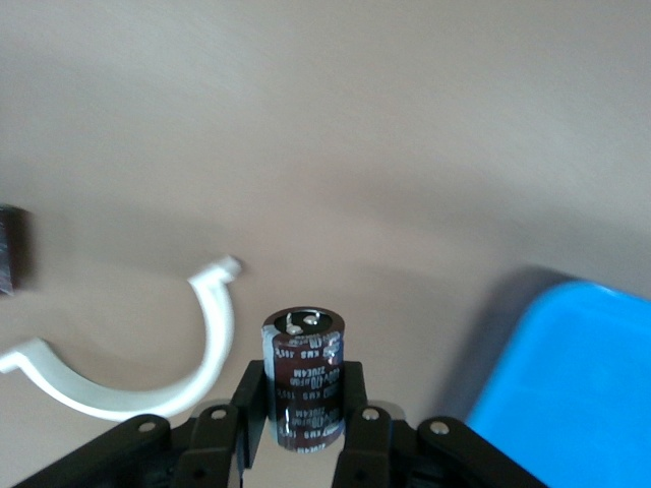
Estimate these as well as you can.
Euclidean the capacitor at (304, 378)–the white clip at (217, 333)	16.8 cm
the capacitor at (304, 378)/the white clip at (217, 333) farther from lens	The white clip
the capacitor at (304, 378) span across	2.7 cm
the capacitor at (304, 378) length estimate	5.3 cm
